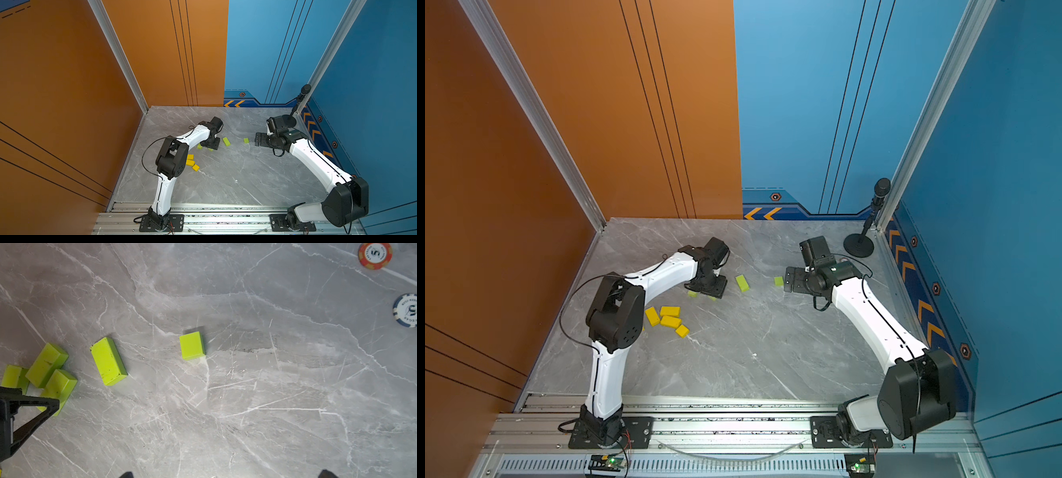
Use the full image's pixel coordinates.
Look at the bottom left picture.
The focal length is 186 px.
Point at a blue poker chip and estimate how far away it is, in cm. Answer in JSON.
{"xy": [411, 309], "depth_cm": 23.6}
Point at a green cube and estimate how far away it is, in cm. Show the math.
Position in the image: (193, 345)
Opposite edges: (181, 348), (203, 343)
Size in pixels = √((203 − 181)² + (348 − 343)²) = 23 px
Physical size ≈ 3.1 cm
Distance = focal length × physical size / size in pixels = 186 × 3.1 / 23 = 25.1 cm
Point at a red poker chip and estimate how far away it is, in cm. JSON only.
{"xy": [375, 253], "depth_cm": 24.9}
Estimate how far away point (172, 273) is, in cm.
28.8
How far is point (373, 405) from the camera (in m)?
0.23
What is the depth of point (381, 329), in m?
0.24
